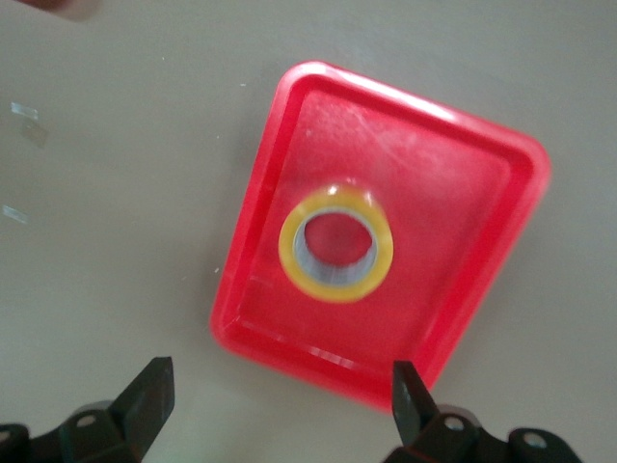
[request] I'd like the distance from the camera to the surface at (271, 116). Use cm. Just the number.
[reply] 36
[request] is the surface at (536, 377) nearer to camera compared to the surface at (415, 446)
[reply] no
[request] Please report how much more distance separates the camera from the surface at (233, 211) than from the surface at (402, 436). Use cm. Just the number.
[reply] 29
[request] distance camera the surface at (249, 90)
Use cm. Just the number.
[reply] 38
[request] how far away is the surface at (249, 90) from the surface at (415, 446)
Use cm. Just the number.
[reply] 36
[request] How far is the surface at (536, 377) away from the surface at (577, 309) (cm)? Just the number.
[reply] 9
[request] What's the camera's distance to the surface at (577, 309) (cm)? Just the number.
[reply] 40
